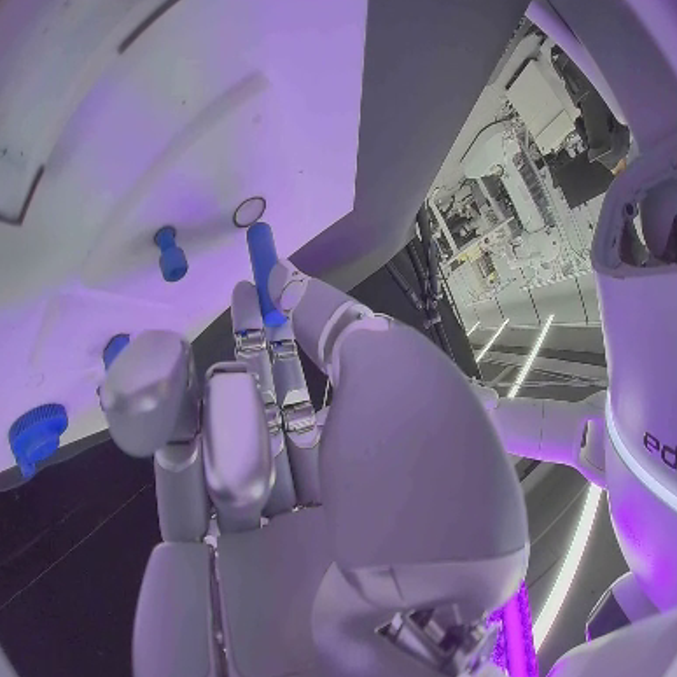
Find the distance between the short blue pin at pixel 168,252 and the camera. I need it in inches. 3.6 in
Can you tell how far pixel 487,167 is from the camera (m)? 1.894 m
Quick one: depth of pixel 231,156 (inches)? 3.6 in
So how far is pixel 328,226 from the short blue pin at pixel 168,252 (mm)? 165 mm
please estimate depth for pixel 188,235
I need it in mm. 109 mm
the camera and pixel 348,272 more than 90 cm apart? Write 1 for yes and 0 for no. 0
